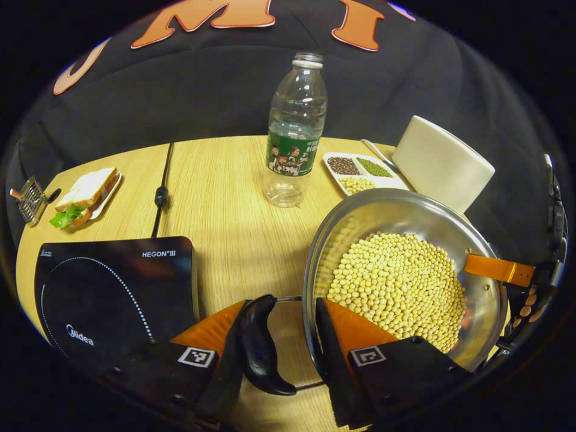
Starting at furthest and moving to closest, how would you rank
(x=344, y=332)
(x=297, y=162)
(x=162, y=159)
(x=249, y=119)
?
(x=249, y=119) → (x=162, y=159) → (x=297, y=162) → (x=344, y=332)

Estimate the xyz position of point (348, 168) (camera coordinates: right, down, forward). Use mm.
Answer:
(98, -87, 291)

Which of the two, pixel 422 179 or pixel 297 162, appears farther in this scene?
pixel 422 179

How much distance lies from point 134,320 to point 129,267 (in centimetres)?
5.5

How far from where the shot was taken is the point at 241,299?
0.547 ft

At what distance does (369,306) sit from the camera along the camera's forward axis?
5.26 inches

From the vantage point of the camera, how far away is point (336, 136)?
51.3 cm

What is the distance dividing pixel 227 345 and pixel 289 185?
18.9 cm

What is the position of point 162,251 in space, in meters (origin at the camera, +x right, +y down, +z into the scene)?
(-0.110, 0.035, 0.141)

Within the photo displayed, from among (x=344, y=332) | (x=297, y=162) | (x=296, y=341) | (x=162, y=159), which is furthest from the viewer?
(x=162, y=159)

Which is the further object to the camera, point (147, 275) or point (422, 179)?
point (422, 179)

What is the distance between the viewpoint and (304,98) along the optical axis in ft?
0.442

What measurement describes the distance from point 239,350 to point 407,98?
29.78 inches

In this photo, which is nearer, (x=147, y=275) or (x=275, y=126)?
(x=147, y=275)

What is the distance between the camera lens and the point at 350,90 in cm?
39.7

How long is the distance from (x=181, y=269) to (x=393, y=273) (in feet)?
0.622

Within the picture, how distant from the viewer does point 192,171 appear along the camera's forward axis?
0.298 m

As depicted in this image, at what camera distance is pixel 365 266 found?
0.161 m

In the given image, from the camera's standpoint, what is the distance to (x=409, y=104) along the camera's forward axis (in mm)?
444

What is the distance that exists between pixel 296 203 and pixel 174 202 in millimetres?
174

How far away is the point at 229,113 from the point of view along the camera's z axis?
390mm

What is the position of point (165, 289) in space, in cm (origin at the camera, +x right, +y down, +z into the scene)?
(-9.5, 6.5, 11.7)

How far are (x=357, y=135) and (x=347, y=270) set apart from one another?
527 mm
